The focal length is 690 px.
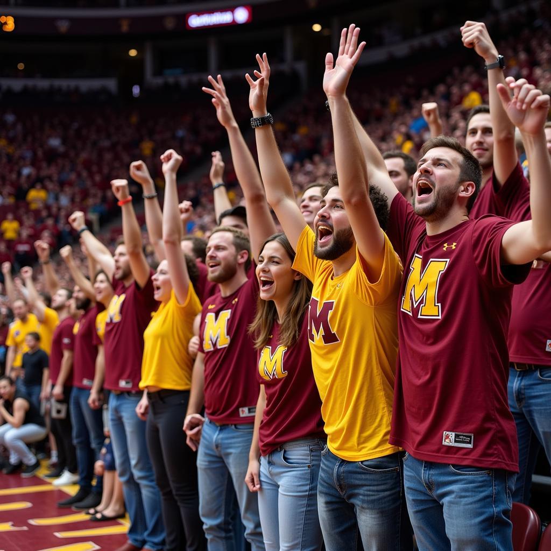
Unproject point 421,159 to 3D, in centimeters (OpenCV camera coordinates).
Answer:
(53, -42, 250)

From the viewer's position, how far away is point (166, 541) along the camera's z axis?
14.2 feet

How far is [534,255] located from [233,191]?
1354 cm

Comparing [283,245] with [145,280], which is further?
[145,280]

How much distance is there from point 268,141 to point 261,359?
0.99 m

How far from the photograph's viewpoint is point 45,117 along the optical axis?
23562 mm

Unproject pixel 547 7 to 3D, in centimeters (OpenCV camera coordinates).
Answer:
(572, -564, 1451)

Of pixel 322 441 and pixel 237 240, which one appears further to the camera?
pixel 237 240

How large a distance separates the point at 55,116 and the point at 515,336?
23.1 meters

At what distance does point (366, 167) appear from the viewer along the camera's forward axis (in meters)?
2.47

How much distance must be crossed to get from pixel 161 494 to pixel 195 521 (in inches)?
13.4

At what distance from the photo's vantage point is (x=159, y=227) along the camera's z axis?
4.69 meters

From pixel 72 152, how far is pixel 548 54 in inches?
604

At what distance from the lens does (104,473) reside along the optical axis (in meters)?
5.59

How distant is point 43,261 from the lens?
6.85 meters

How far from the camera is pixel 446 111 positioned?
11.4m

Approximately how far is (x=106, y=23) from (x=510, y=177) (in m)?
23.5

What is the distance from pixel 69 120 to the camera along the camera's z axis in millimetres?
23406

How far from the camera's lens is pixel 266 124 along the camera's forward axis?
3.16 meters

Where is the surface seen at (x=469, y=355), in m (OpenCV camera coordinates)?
(0.62, 0.25, 2.19)

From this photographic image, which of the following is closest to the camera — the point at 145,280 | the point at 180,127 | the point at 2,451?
the point at 145,280

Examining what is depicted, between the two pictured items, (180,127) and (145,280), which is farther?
(180,127)

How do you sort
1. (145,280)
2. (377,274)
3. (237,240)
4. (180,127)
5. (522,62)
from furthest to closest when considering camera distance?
(180,127) > (522,62) > (145,280) > (237,240) > (377,274)
